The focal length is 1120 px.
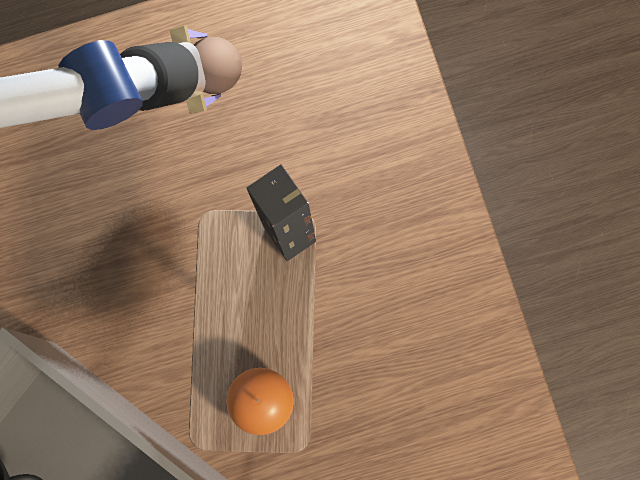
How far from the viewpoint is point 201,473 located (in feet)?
4.23

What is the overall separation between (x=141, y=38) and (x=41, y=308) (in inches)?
15.17

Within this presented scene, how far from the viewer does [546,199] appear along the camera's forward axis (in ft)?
7.24

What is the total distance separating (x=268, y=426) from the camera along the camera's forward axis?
111.1cm

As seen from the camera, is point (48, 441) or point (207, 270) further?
point (48, 441)

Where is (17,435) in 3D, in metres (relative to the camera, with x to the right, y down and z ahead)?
(-0.385, 0.249, 1.428)

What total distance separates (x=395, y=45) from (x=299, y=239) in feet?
1.57

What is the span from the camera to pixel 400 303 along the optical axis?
56.89 inches

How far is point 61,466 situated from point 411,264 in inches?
20.26

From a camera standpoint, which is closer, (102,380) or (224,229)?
(224,229)

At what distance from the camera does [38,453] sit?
142.3 cm

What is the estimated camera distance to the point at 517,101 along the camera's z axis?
224.2 cm

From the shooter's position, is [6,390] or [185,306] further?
[185,306]

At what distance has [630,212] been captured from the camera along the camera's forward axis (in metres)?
2.20

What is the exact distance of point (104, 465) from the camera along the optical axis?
141.8cm

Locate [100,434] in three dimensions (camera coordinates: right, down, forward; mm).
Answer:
(-279, 247, 1425)

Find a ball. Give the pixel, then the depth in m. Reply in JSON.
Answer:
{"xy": [219, 64], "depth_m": 1.285}

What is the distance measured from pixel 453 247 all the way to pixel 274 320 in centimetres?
36.1
